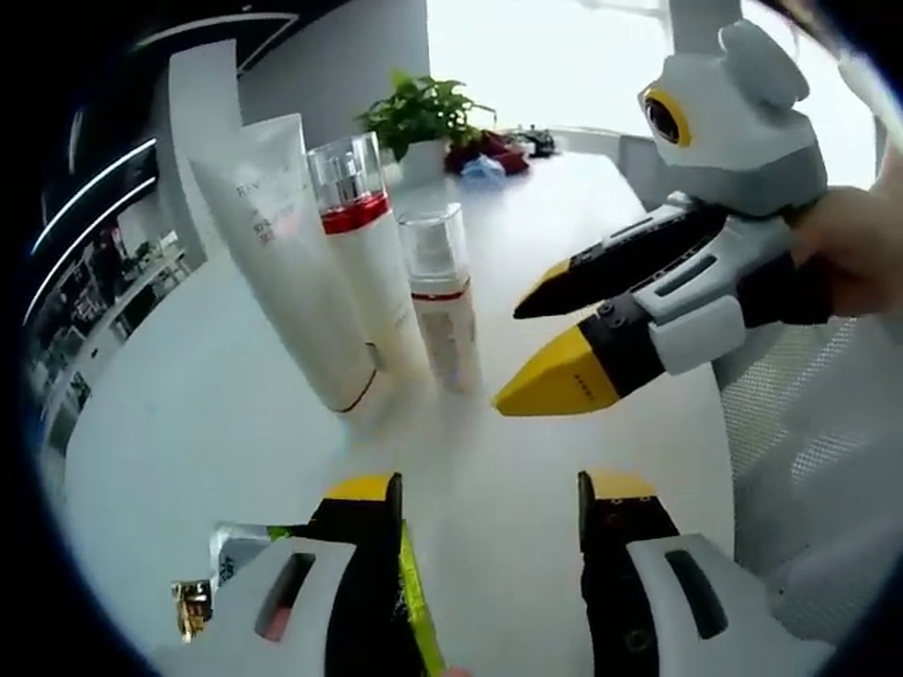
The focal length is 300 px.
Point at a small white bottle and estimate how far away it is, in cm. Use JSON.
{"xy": [433, 243], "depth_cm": 12.8}
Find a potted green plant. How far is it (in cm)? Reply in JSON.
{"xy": [421, 119], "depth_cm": 59.3}
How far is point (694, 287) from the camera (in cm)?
7.2
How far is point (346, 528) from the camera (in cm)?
6.7
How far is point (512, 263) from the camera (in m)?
0.337
